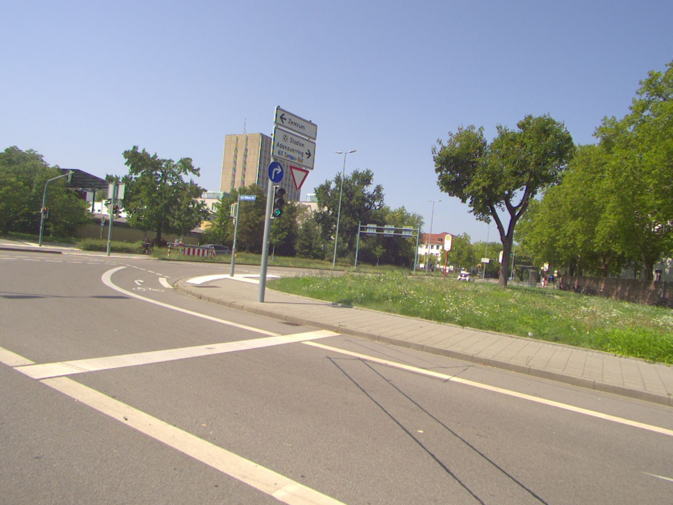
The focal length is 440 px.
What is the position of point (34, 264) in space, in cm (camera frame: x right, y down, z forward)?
(-1096, 41, 1607)

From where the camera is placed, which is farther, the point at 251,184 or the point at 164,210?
the point at 251,184

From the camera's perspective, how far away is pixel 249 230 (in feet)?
225

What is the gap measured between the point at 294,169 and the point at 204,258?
21.7 meters

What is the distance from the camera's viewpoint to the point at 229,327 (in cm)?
851

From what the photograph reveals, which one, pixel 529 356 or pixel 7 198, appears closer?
pixel 529 356

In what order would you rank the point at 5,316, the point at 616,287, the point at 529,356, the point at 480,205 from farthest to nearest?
the point at 616,287, the point at 480,205, the point at 529,356, the point at 5,316

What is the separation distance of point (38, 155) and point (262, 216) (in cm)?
3064

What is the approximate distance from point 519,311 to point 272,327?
767cm

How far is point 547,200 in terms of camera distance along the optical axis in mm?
53078

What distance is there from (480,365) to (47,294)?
941cm

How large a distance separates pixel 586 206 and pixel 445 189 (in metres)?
20.8

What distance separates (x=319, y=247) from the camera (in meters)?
79.9

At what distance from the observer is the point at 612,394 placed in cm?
680

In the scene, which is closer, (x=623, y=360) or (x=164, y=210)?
(x=623, y=360)

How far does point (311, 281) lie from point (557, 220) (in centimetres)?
3839

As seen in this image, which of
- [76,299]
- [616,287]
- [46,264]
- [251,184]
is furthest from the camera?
[251,184]

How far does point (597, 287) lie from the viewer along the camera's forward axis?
1965 inches

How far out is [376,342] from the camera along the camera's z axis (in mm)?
8914

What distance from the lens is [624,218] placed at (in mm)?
32563

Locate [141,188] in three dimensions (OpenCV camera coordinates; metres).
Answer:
(-22.37, -7.00, 50.79)

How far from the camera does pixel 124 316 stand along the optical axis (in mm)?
8547

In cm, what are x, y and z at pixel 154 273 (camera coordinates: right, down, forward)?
(-730, 82, 1763)
